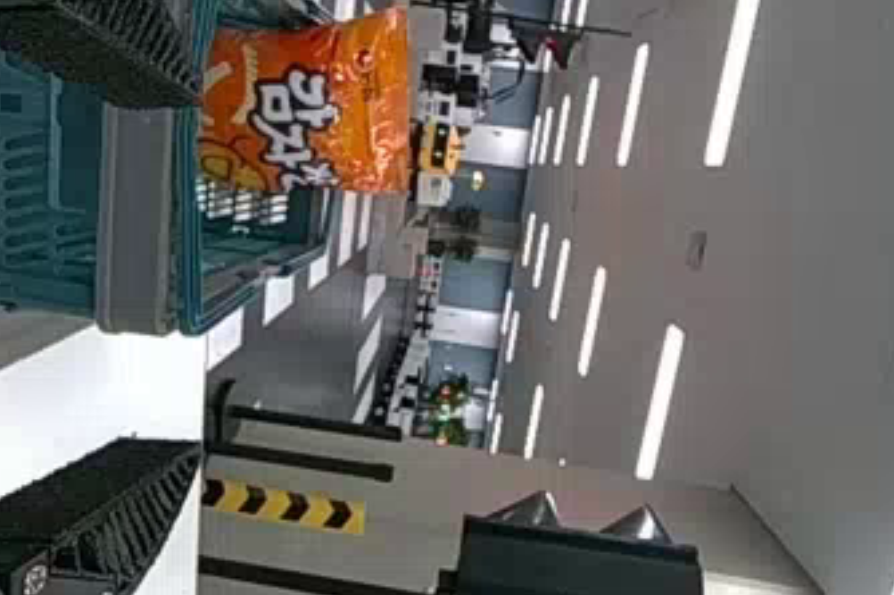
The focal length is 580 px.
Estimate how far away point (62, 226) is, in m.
0.278
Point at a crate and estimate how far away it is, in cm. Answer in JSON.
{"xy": [89, 229], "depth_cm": 28.1}
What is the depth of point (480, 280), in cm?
1114.1
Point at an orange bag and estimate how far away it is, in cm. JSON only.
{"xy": [306, 119], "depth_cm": 44.4}
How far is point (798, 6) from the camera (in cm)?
318.1
